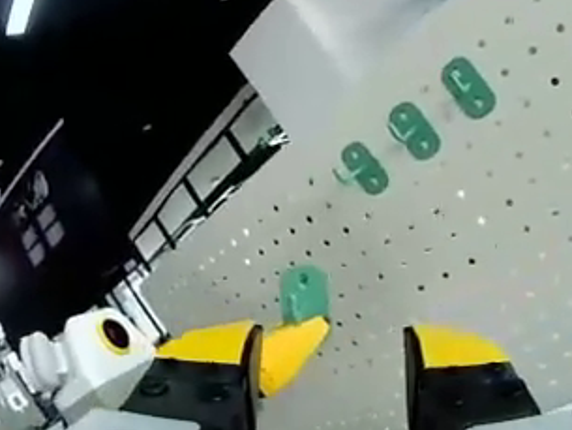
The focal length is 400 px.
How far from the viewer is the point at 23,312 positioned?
84.7 cm

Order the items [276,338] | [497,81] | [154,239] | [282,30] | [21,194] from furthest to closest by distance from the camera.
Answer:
[154,239]
[282,30]
[21,194]
[497,81]
[276,338]

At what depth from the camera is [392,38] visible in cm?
254.8

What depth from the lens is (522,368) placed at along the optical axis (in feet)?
0.97

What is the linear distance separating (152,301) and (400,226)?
42.6cm

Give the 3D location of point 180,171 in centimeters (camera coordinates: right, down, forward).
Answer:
(-132.3, -50.9, 486.7)

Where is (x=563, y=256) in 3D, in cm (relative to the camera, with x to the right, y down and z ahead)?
(20.4, 4.1, 24.5)

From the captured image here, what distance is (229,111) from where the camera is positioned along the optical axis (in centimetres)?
403.9

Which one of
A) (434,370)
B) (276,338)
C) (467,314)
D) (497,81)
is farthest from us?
(467,314)

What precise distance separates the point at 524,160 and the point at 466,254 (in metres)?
0.09

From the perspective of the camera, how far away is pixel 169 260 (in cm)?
51.4

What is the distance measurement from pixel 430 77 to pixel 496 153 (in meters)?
0.07

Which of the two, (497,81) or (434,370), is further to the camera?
(497,81)

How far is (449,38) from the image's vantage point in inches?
9.29

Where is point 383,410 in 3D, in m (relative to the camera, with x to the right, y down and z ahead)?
(0.102, 0.226, 0.405)

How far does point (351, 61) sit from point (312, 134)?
2651 mm

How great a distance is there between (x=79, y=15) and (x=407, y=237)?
8.572 feet

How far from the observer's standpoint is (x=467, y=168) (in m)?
0.26

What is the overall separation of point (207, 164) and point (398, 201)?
4618 millimetres

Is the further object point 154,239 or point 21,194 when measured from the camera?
point 154,239

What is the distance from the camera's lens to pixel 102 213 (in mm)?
734

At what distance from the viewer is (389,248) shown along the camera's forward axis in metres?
0.33

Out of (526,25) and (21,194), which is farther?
(21,194)
